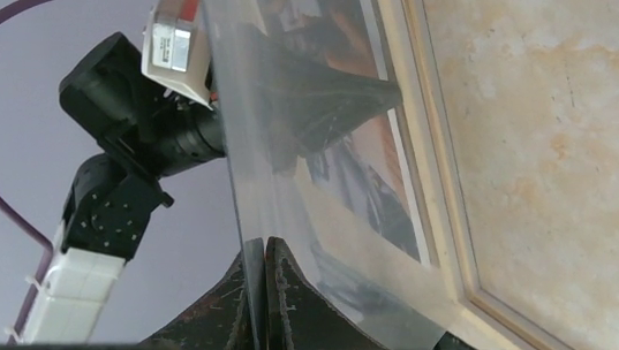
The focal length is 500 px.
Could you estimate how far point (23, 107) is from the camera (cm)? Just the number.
75
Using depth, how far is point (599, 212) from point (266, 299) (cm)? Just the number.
23
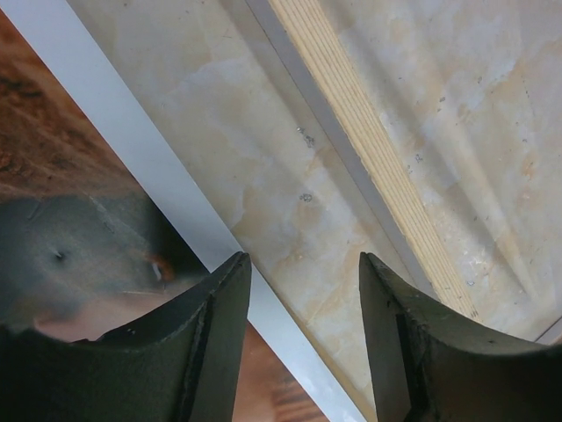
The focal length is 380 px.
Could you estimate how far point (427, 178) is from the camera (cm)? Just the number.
18
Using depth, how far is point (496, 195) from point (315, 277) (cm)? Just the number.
11
